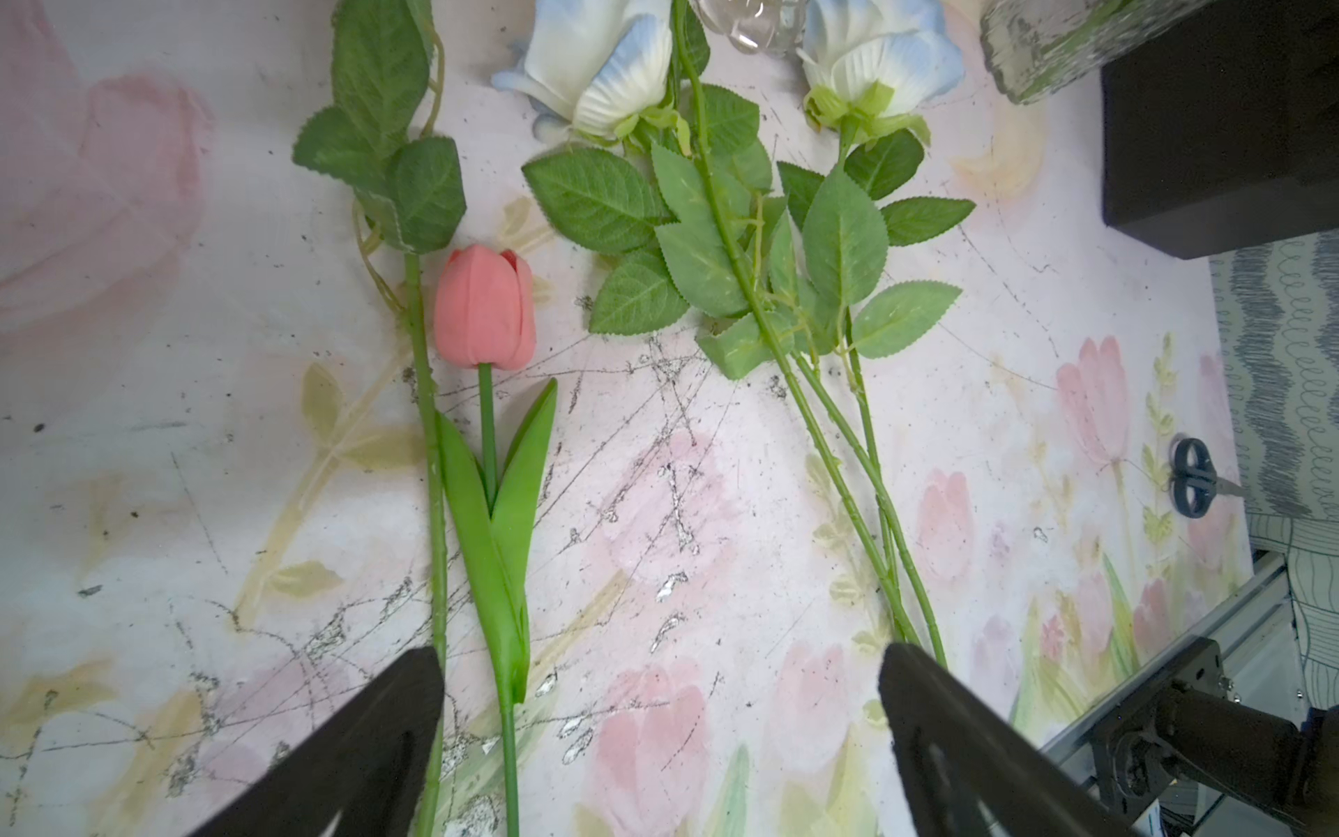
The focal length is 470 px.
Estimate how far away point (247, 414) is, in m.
0.163
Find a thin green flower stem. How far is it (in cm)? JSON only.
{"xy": [806, 370], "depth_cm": 24.0}
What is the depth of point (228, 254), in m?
0.163
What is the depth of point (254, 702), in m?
0.160
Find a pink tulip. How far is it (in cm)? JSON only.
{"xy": [485, 289], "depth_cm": 16.6}
